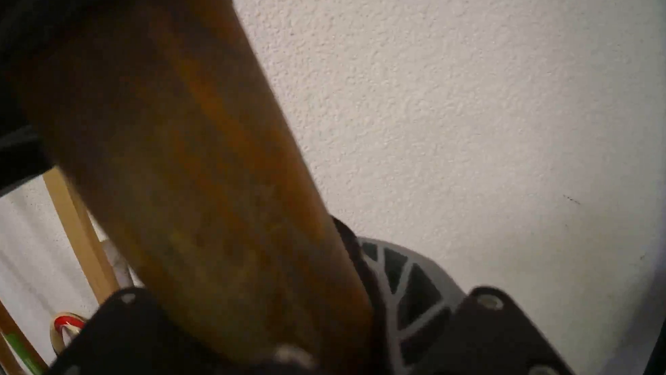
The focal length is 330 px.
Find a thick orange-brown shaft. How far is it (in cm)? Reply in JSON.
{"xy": [150, 99], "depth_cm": 5.2}
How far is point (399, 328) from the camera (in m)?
0.07
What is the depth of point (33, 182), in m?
0.36
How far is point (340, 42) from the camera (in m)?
0.23
